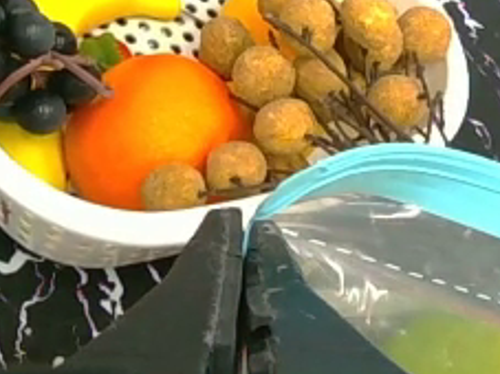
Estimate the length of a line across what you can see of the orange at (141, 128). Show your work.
Physical span ≈ 7.1 cm
Opposite edges: (69, 174), (220, 79)
Span in pixels = sqrt((220 - 69)^2 + (174 - 79)^2) = 178 px
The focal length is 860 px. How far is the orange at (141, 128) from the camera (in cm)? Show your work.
Distance = focal length * physical span / span in pixels = 860 * 7.1 / 178 = 34.3 cm
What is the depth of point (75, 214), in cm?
28.6
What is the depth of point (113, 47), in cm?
40.0
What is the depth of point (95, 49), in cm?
39.5
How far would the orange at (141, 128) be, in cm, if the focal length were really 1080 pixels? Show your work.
Distance = focal length * physical span / span in pixels = 1080 * 7.1 / 178 = 43.1 cm
